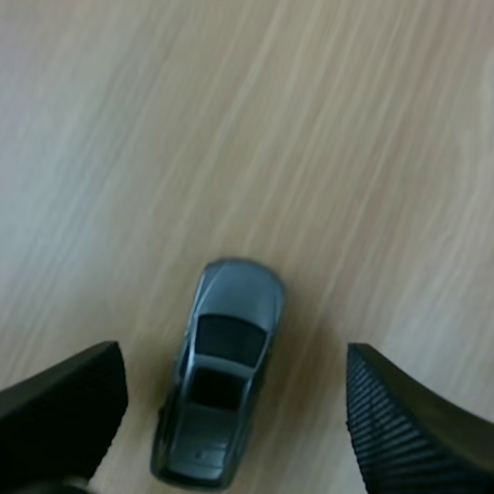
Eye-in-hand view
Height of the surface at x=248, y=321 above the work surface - 17 mm
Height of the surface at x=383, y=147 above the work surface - 0 mm
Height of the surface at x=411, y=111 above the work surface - 0 mm
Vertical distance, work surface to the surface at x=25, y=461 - 54 mm
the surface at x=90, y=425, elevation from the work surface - 32 mm
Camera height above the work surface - 131 mm
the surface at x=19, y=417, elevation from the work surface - 56 mm
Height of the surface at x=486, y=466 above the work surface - 79 mm
